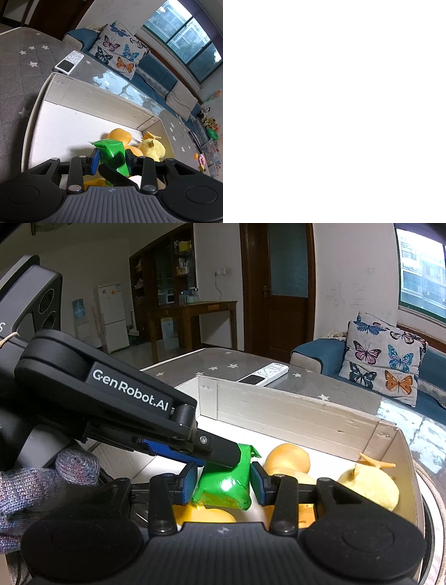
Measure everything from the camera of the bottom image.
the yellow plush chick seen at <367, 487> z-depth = 13.7 cm
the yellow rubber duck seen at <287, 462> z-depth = 18.1 cm
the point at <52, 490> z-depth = 8.2 cm
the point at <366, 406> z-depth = 34.2 cm
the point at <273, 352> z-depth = 234.1 cm
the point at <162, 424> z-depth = 8.2 cm
